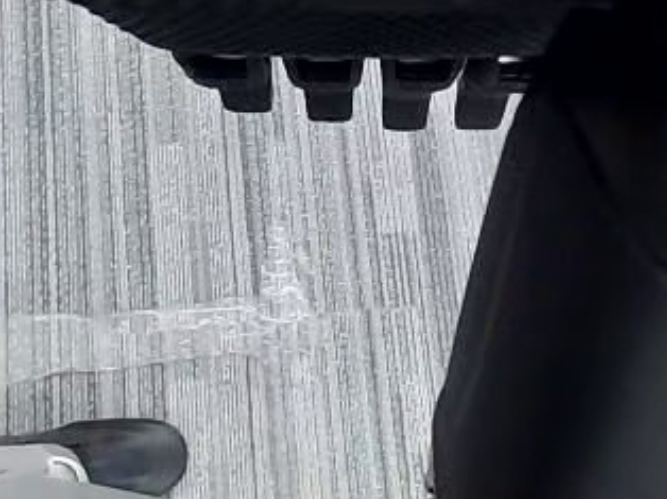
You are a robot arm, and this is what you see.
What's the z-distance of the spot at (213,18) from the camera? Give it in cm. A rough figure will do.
6
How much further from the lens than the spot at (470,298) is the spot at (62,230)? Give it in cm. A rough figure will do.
53
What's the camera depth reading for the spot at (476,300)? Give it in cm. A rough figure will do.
6
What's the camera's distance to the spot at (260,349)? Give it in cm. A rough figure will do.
62
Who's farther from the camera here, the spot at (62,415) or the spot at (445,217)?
spot at (445,217)
